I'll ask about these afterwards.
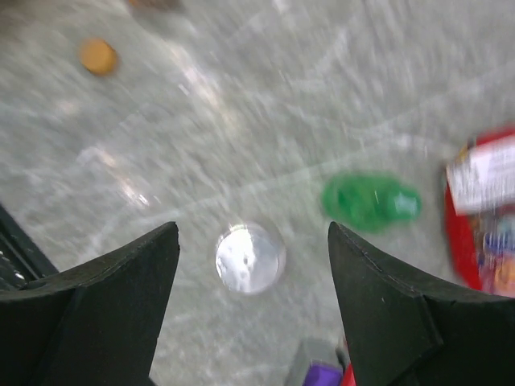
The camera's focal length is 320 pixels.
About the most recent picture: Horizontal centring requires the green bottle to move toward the left.
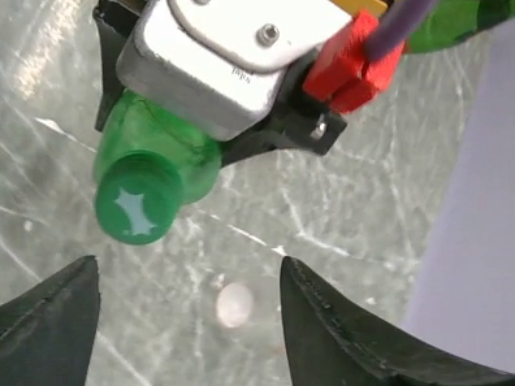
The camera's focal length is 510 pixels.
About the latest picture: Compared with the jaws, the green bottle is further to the left in the image.
